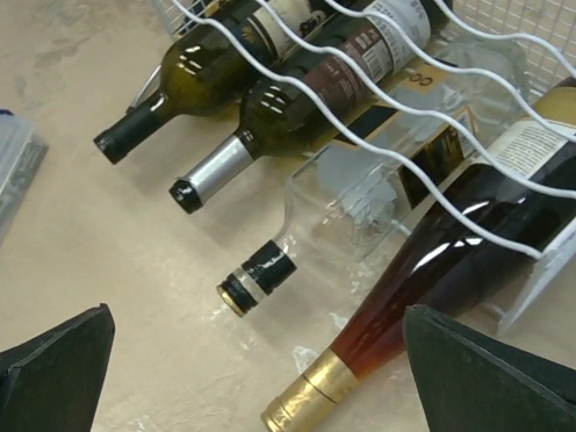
Is it untrue that the dark bottle located at column 207, row 73 is not right of the wine bottle located at column 450, row 268? Answer: no
Which should a helper touch first if told to work through the objects from right to left in this photo, the dark bottle located at column 207, row 73 or the wine bottle located at column 450, row 268? Answer: the wine bottle
